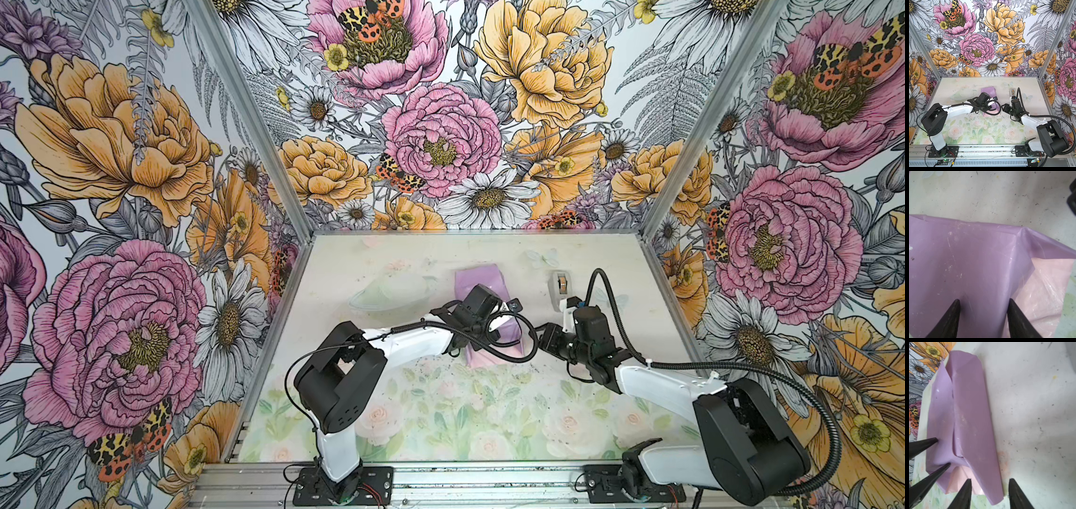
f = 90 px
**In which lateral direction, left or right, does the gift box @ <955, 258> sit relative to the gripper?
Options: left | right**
left

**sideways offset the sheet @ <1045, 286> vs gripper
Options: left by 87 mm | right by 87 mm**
right by 87 mm

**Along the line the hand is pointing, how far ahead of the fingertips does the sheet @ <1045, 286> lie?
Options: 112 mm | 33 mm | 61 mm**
33 mm

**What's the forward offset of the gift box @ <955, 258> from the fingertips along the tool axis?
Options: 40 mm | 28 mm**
28 mm

